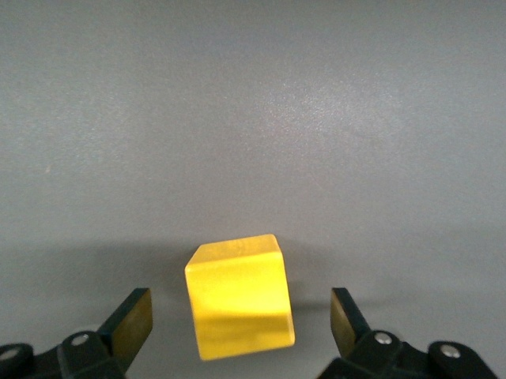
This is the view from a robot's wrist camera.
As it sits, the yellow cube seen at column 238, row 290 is 5.6 centimetres tall.
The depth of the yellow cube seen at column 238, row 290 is 14.5 centimetres.
